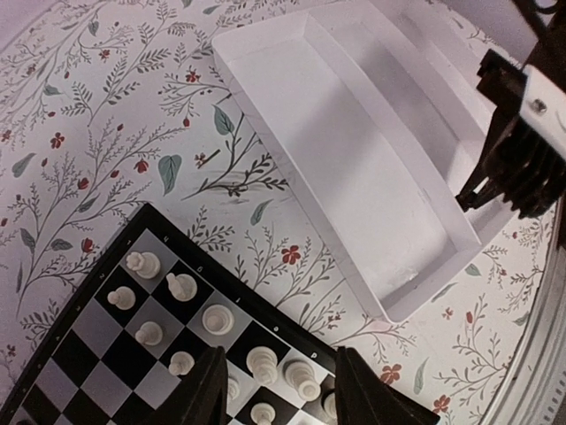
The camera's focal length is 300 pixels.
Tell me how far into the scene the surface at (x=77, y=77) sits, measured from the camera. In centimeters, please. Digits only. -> 24.4
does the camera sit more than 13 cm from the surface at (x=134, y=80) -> yes
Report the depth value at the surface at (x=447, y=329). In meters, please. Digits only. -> 0.211
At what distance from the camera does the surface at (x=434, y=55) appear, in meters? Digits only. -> 0.296
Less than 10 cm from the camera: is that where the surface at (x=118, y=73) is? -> no
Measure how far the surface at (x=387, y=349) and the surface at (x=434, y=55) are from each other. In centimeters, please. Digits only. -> 32.1
